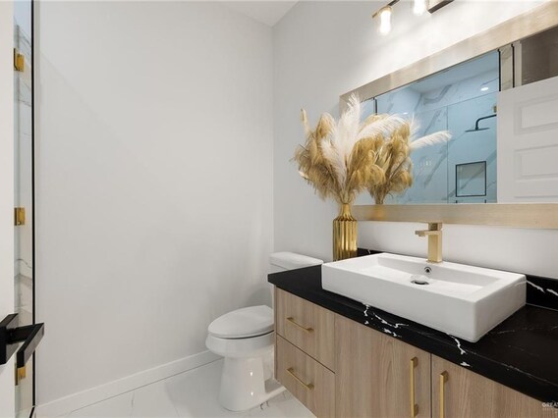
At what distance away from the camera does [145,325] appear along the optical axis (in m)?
1.77

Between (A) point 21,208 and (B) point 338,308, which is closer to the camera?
(B) point 338,308

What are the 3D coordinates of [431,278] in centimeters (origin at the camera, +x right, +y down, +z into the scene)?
(58, 26, 107)

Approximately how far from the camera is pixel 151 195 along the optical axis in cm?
178

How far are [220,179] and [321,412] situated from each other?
4.91ft

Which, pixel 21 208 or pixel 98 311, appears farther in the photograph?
pixel 98 311

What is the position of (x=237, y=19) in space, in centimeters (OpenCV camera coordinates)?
(-30, -139, 208)

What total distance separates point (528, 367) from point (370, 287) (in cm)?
40

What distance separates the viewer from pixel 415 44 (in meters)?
1.28

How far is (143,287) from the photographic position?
1764 millimetres

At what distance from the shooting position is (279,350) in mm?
1252

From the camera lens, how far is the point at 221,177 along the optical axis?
2.03 meters

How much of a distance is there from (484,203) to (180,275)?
171 centimetres

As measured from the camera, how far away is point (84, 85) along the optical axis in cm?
157

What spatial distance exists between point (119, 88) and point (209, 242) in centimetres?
109

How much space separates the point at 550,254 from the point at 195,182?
1804 millimetres

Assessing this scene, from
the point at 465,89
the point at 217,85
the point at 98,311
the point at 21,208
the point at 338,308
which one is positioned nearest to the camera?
the point at 338,308

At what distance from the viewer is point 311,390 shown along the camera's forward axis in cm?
106

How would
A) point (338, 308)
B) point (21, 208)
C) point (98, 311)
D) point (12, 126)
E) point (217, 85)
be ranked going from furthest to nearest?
point (217, 85) → point (98, 311) → point (21, 208) → point (338, 308) → point (12, 126)

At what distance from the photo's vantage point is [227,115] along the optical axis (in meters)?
2.05

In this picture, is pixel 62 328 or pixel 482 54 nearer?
pixel 482 54

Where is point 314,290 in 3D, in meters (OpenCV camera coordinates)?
(0.14, 0.31, 1.07)

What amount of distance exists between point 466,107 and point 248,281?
67.6 inches
